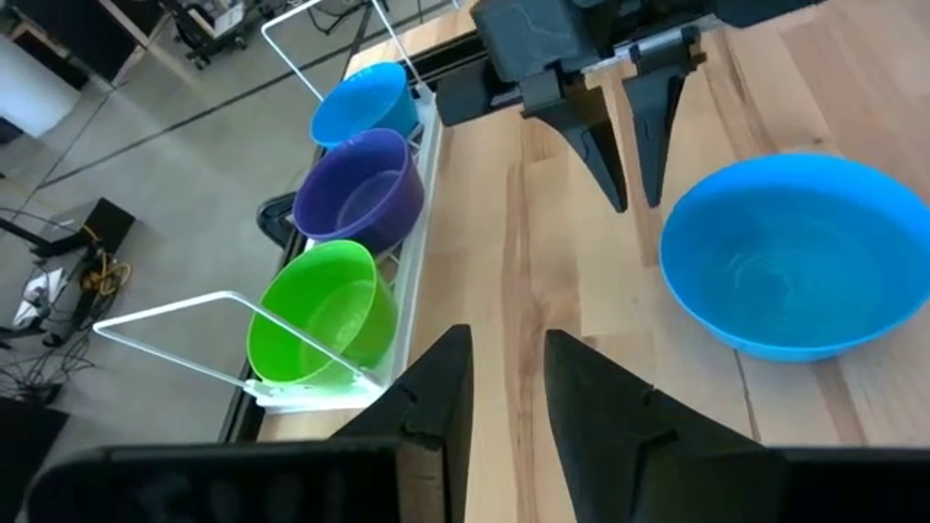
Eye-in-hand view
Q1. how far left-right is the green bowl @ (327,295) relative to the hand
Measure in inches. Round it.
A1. left: 5 inches

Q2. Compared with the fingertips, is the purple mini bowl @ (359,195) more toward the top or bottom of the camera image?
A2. top

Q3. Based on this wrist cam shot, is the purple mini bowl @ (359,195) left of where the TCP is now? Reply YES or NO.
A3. YES

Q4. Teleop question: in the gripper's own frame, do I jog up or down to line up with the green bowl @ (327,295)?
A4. down

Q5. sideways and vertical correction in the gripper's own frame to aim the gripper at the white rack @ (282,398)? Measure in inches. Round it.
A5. left: 6 inches, down: 6 inches

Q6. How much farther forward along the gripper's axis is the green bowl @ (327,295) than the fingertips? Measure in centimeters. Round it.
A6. about 28 centimeters

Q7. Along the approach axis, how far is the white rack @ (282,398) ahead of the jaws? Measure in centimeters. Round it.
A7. about 21 centimeters

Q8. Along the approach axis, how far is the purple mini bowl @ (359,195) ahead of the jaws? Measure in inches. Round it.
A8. about 14 inches

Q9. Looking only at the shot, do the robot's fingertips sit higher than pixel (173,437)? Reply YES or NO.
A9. YES

